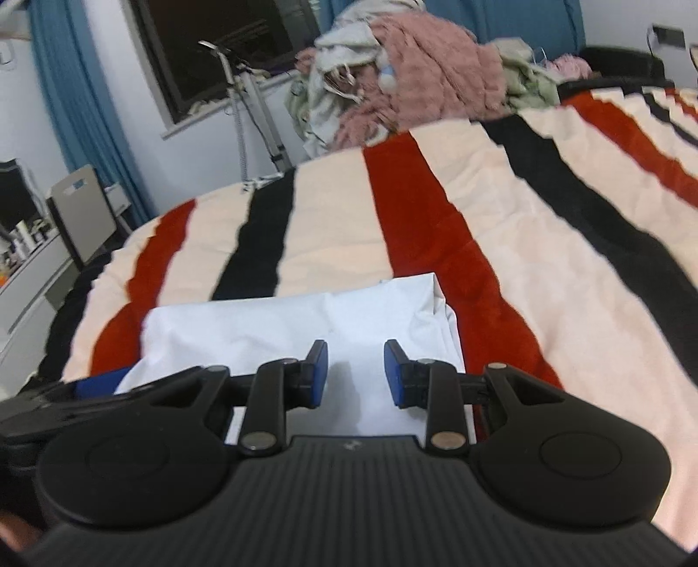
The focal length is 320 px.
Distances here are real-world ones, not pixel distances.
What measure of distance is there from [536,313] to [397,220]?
18.7 cm

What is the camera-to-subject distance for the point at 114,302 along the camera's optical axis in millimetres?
371

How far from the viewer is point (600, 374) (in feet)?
0.500

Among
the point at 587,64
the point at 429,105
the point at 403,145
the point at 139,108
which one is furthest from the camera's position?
the point at 139,108

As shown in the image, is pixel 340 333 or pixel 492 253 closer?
pixel 340 333

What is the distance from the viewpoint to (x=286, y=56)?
55.66 inches

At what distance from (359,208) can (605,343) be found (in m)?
0.310

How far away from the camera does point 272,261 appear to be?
0.349 metres

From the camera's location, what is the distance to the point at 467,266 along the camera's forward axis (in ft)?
0.872

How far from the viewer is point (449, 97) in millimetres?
874

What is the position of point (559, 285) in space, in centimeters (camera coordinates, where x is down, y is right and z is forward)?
(1.1, 16.7, 22.8)

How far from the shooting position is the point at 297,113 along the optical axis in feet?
4.149

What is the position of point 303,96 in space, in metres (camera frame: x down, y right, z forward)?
(-0.721, -0.214, 1.186)

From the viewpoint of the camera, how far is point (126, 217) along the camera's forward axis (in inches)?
62.27

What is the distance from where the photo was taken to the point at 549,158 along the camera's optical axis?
0.370 m

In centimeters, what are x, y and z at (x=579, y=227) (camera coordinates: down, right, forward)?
(-4.5, 23.0, 27.2)

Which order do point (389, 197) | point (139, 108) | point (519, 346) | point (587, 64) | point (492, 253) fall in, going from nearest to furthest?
point (519, 346) < point (492, 253) < point (389, 197) < point (587, 64) < point (139, 108)

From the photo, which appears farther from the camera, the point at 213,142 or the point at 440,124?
the point at 213,142

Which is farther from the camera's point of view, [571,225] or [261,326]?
[571,225]

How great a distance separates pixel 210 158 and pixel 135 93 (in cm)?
67.0

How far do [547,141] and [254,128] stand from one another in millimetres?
1306

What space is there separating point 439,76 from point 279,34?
107.5 centimetres

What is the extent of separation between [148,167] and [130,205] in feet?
0.825
